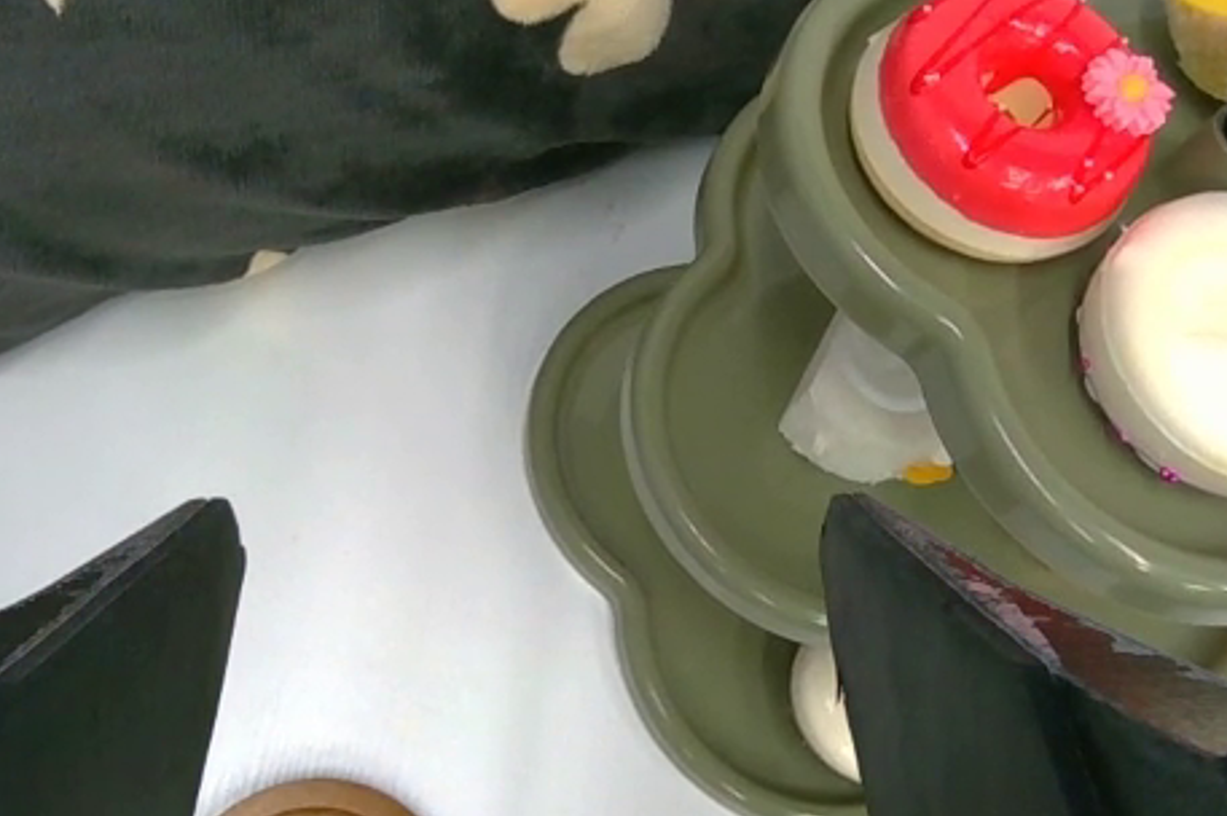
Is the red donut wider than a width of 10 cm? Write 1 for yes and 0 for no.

0

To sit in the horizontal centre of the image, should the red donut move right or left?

left

